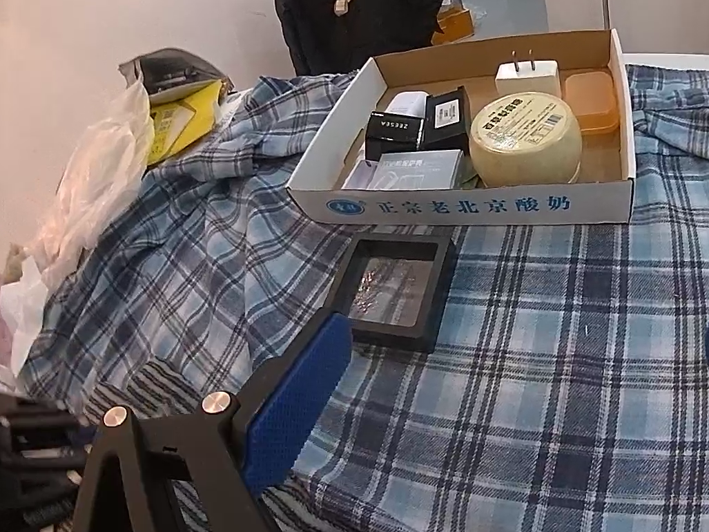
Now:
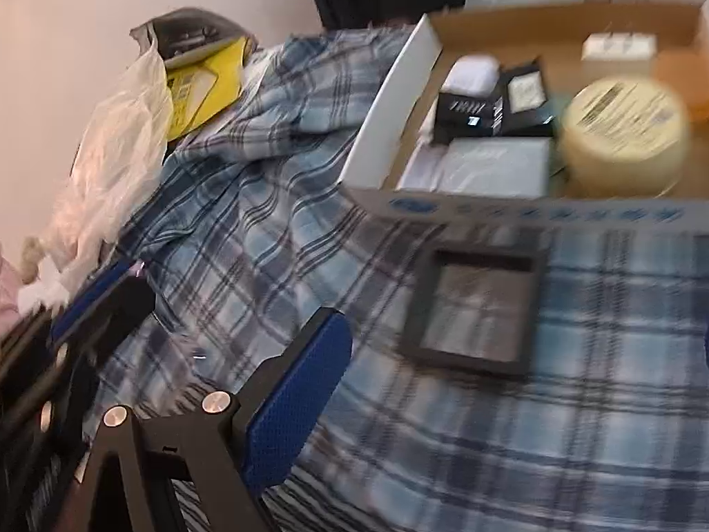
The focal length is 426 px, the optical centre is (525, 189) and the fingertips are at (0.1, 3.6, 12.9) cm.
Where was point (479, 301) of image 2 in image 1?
[395, 285]
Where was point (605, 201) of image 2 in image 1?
[497, 189]
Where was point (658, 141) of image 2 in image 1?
[546, 138]
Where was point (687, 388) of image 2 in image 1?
[577, 357]
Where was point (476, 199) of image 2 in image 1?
[393, 194]
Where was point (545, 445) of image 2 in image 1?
[444, 409]
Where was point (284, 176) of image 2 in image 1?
[245, 192]
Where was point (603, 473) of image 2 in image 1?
[497, 436]
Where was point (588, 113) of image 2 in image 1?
[491, 120]
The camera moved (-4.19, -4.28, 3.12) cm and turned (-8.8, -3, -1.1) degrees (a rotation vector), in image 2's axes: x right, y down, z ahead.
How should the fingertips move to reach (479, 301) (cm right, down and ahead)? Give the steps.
Same point in image 1: (395, 285)
Lens distortion: small
With the camera's turn undone = (395, 285) rotated by (8.8, 3, 1.1) degrees = (420, 215)
Disparity in y = 215 − 301 = -86 px
Pixels from centre = 215 − 189 = 26 px
Depth = (focal length × move down − pixels from centre × move ahead) / disparity = (426 × (-4.28) − 26 × 3.12) / (-86) = (-1823.28 − 81.12) / (-86) = -1904.4 / (-86) = 22.1 cm
Right of the camera ≈ -2.4 cm
Down from the camera ≈ 6.0 cm
From the fingertips = (right, down, depth) − fingertips = (-2.4, 6.0, 22.1) − (0.1, 3.6, 12.9) = (-2.5, 2.4, 9.2) cm
Would the fingertips close on that exact spot? no
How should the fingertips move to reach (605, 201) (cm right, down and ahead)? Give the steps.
Same point in image 1: (497, 189)
Lens distortion: small
With the camera's turn undone = (497, 189) rotated by (8.8, 3, 1.1) degrees = (520, 123)
Disparity in x = 520 − 605 = -85 px
Pixels from centre = 520 − 525 = -5 px
Depth = (focal length × move right − pixels from centre × move ahead) / disparity = (426 × (-4.19) − (-5) × 3.12) / (-85) = (-1784.94 − (-15.6)) / (-85) = -1769.34 / (-85) = 20.8 cm
Right of the camera = (x − centre x) × depth / focal length = (605 − 525) × 20.8 / 426 = 3.9 cm
Down from the camera = (y − centre y) × depth / focal length = (201 − 189) × 20.8 / 426 = 0.6 cm
From the fingertips = (right, down, depth) − fingertips = (3.9, 0.6, 20.8) − (0.1, 3.6, 12.9) = (3.8, -3.0, 7.9) cm
Would the fingertips close on that exact spot? no
